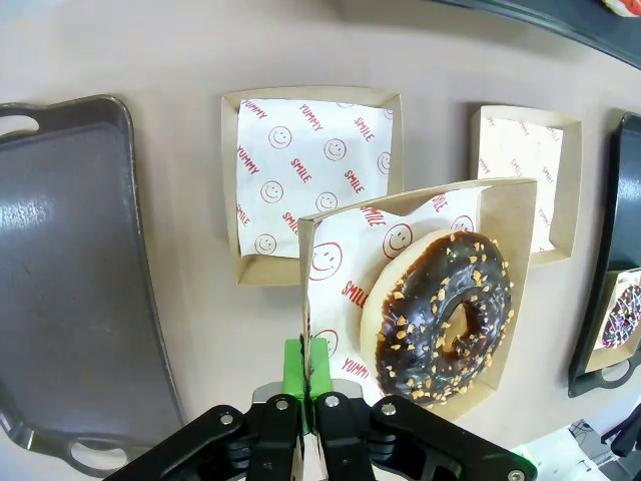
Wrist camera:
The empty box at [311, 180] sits 29.4 cm from the camera.
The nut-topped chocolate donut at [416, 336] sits 15.4 cm from the camera.
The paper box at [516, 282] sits 19.1 cm from the camera.
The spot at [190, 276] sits 30.4 cm from the camera.
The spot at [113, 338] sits 30.2 cm from the camera.
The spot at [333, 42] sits 26.8 cm from the camera.
